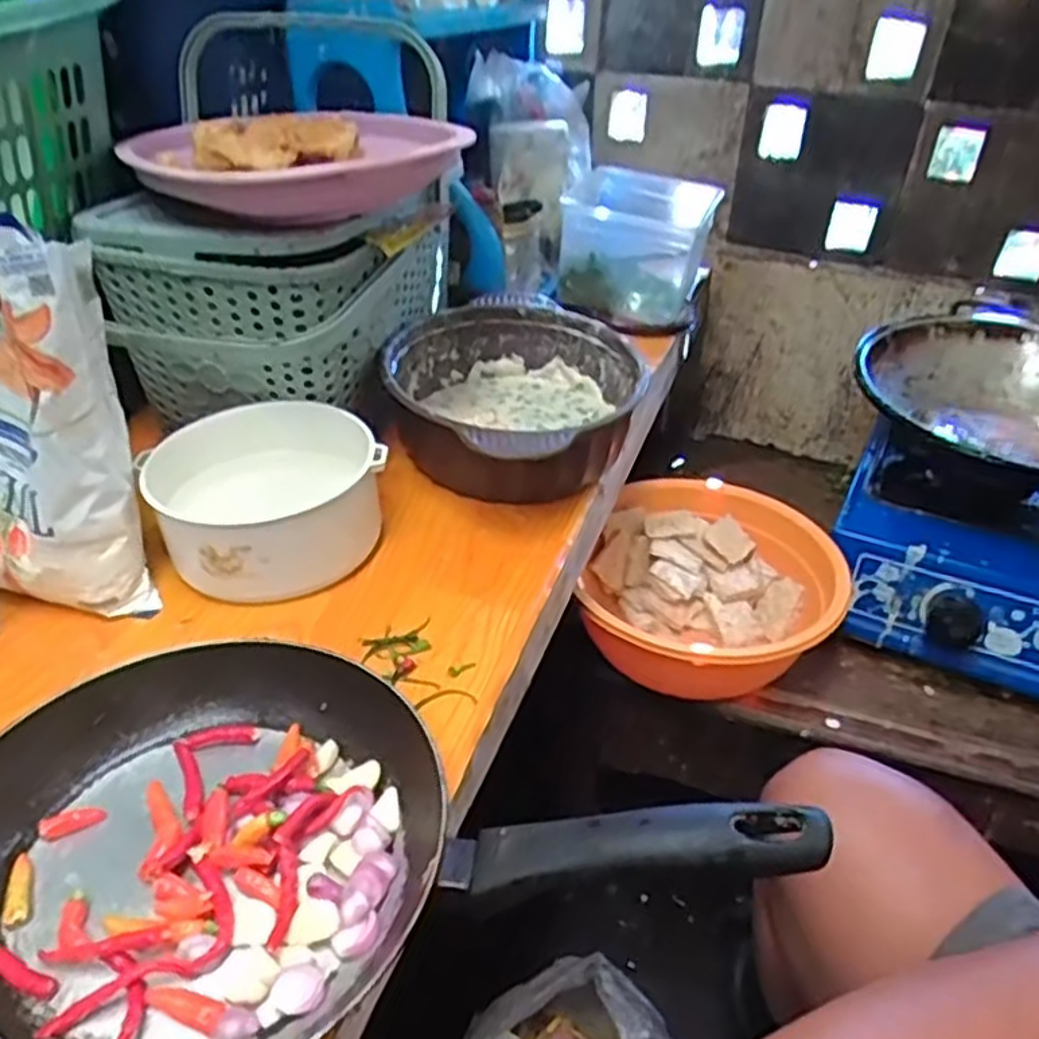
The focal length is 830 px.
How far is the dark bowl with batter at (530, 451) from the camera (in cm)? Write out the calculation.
Edges: (380, 379), (648, 379)
True size ≈ 22.1 cm
Size in the image = 648 − 380 = 268 px
Distance = focal length × true size / size in the image = 830 × 22.1 / 268 = 68.4 cm
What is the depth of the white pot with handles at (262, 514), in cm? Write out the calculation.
Edges: (140, 492), (379, 492)
True size ≈ 16.7 cm
Size in the image = 379 − 140 = 239 px
Distance = focal length × true size / size in the image = 830 × 16.7 / 239 = 58.0 cm
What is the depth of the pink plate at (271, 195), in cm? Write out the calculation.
Edges: (116, 155), (474, 139)
True size ≈ 26.7 cm
Size in the image = √((474 − 116)² + (155 − 139)²) = 358 px
Distance = focal length × true size / size in the image = 830 × 26.7 / 358 = 61.9 cm
